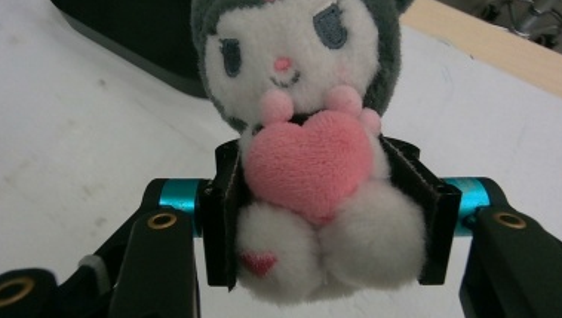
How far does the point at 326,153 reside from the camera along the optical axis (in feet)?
0.25

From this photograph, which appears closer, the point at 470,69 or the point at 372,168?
the point at 372,168

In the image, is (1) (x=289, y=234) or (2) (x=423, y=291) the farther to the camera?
(2) (x=423, y=291)

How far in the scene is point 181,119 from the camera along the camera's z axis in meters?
0.30

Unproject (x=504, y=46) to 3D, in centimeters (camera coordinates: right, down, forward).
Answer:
(24.2, -12.1, 34.4)

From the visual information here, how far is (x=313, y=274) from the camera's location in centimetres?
7.6

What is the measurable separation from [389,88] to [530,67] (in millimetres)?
337

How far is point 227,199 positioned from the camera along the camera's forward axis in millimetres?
76

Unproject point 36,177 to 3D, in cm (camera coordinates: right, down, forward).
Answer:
(-21.3, 1.6, 27.9)

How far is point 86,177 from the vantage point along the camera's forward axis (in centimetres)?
27.8

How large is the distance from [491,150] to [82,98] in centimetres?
38.8

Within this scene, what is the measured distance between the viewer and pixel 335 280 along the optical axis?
0.08 meters

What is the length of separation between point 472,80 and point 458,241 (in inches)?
6.47

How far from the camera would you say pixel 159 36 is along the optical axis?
341 mm

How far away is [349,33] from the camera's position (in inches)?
3.35

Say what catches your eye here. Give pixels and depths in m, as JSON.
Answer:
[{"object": "plush toy", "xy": [303, 168], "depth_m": 0.075}]

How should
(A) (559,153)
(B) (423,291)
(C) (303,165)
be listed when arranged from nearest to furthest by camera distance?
(C) (303,165), (B) (423,291), (A) (559,153)

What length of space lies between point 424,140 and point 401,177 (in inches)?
8.92
